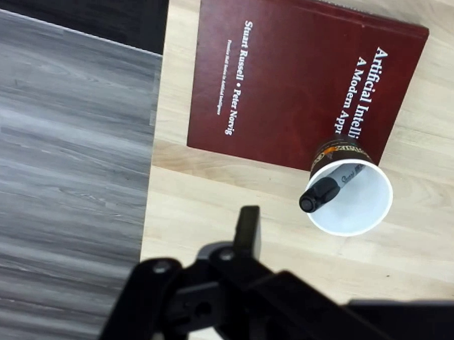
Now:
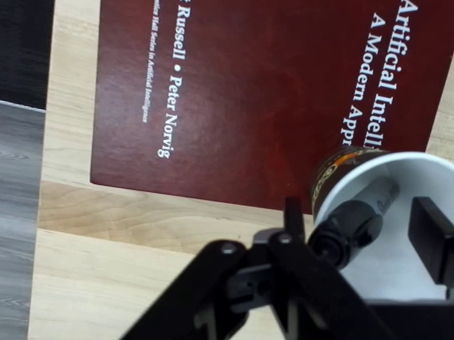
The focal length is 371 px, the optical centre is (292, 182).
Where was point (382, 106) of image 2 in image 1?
[361, 112]
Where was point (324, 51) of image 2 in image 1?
[327, 78]
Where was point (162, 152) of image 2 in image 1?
[227, 131]
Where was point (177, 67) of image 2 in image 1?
[238, 84]
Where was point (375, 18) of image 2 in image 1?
[360, 60]
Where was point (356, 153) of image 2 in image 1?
[336, 148]
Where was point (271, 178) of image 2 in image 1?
[291, 150]
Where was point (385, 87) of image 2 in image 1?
[364, 101]
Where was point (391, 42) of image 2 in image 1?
[369, 74]
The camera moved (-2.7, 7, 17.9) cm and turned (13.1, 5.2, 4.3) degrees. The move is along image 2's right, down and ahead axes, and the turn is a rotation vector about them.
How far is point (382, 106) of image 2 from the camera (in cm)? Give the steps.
Same point in image 1: (361, 112)
Lens distortion: small
Without the rotation = (361, 112) rotated by (-13.1, -5.2, -4.3) degrees = (324, 194)
Shift in y = 194 - 106 = 88 px
Pixels from centre = 194 - 182 = 12 px
Depth = (focal length * move down - pixels from centre * move ahead) / shift = (371 * 7 - 12 * 17.9) / 88 = (2597 - 214.8) / 88 = 2382.2 / 88 = 27.1 cm
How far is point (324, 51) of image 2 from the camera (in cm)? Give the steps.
Same point in image 1: (327, 78)
Lens distortion: small
Without the rotation = (327, 78) rotated by (-13.1, -5.2, -4.3) degrees = (288, 165)
Shift in y = 165 - 51 = 114 px
Pixels from centre = 165 - 182 = -17 px
Depth = (focal length * move down - pixels from centre * move ahead) / shift = (371 * 7 - (-17) * 17.9) / 114 = (2597 - (-304.3)) / 114 = 2901.3 / 114 = 25.5 cm
